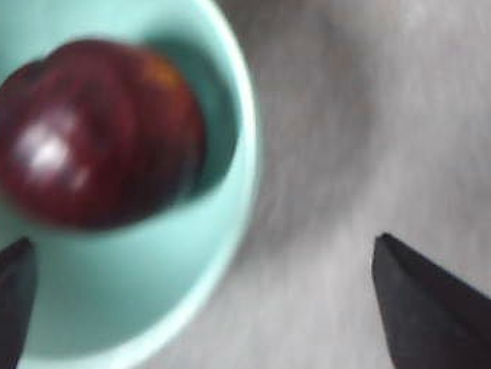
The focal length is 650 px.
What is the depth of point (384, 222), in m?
0.198
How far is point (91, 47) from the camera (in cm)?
18.0
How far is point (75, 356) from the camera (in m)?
0.169
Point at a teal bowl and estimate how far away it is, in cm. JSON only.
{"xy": [119, 291], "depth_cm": 19.5}
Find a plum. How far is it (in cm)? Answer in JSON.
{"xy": [96, 130], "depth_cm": 16.7}
